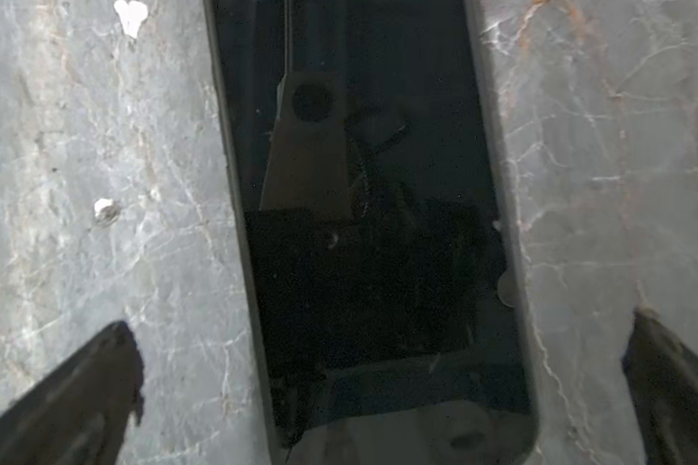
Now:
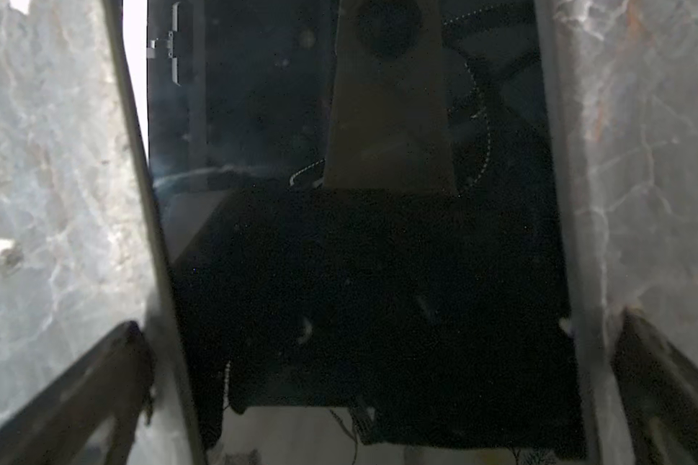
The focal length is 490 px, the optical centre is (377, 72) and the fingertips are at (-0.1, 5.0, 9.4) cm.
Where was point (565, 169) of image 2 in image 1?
[491, 134]
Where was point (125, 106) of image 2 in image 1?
[209, 98]
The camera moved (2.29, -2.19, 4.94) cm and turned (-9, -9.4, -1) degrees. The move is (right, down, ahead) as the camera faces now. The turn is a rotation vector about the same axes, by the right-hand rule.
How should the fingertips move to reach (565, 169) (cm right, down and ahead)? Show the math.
Match in image 1: (491, 134)
Lens distortion: small
Without the rotation = (491, 134) rotated by (9, 9.4, 1) degrees = (578, 61)
Parallax in y = 61 - 169 = -108 px
Pixels from centre = 61 - 72 = -11 px
Depth = (focal length * move down - pixels from centre * move ahead) / parallax = (490 * (-2.19) - (-11) * 4.94) / (-108) = (-1073.1 - (-54.34)) / (-108) = -1018.76 / (-108) = 9.4 cm
Right of the camera = (x - centre x) * depth / focal length = (565 - 377) * 9.4 / 490 = 3.6 cm
Down from the camera = (y - centre y) * depth / focal length = (169 - 72) * 9.4 / 490 = 1.9 cm
From the fingertips = (right, down, depth) - fingertips = (3.6, 1.9, 9.4) - (-0.1, 5.0, 9.4) = (3.7, -3.1, 0.0) cm
Between the fingers? no
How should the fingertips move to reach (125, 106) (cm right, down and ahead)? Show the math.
Match in image 1: (209, 98)
Lens distortion: small
Without the rotation = (209, 98) rotated by (9, 9.4, 1) degrees = (295, 19)
Parallax in x = 295 - 125 = 170 px
Pixels from centre = 295 - 377 = -82 px
Depth = (focal length * move right - pixels from centre * move ahead) / parallax = (490 * 2.29 - (-82) * 4.94) / 170 = (1122.1 - (-405.08)) / 170 = 1527.18 / 170 = 9.0 cm
Right of the camera = (x - centre x) * depth / focal length = (125 - 377) * 9.0 / 490 = -4.6 cm
Down from the camera = (y - centre y) * depth / focal length = (106 - 72) * 9.0 / 490 = 0.6 cm
From the fingertips = (right, down, depth) - fingertips = (-4.6, 0.6, 9.0) - (-0.1, 5.0, 9.4) = (-4.5, -4.4, -0.4) cm
Between the fingers? no
